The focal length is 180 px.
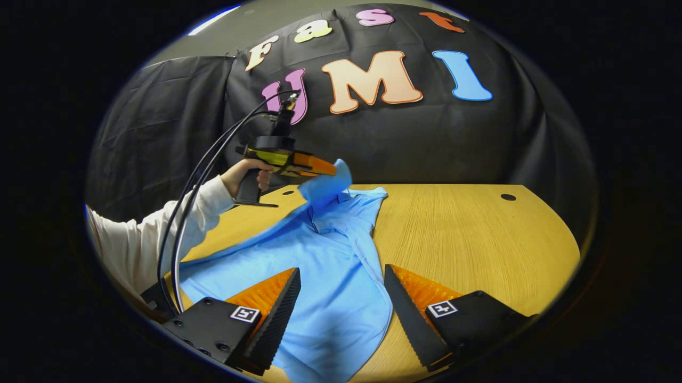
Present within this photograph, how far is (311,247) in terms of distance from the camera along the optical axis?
30.0cm

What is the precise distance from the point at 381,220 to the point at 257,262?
0.279 meters

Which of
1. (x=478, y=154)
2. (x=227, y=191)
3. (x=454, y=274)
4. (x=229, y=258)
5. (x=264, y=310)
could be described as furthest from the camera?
(x=478, y=154)

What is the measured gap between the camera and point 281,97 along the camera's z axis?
24.87 inches

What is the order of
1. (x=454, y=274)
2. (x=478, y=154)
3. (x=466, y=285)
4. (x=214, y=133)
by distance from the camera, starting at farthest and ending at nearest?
(x=214, y=133) > (x=478, y=154) > (x=454, y=274) > (x=466, y=285)

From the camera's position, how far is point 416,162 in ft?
1.887

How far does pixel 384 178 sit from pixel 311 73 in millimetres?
619

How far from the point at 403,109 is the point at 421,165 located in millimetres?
246

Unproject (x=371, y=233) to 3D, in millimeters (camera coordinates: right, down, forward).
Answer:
(58, 82, 321)

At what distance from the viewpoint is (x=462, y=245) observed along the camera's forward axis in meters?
0.230

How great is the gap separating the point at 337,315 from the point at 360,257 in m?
0.110

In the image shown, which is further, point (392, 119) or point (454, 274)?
point (392, 119)

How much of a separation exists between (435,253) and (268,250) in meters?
0.307

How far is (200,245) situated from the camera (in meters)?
0.330

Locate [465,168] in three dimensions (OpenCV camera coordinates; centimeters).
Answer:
(46.1, -11.5, 50.4)

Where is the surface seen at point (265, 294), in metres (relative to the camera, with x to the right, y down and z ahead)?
(-0.053, 0.077, 0.090)

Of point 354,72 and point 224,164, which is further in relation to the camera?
point 224,164

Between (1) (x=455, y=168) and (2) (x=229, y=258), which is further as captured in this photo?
(1) (x=455, y=168)

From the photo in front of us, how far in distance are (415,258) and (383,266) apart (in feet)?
0.178

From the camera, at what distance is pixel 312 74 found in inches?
21.48

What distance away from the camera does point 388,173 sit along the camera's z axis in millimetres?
641

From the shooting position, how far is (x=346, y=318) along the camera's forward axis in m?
0.152

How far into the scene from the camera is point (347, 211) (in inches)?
16.71
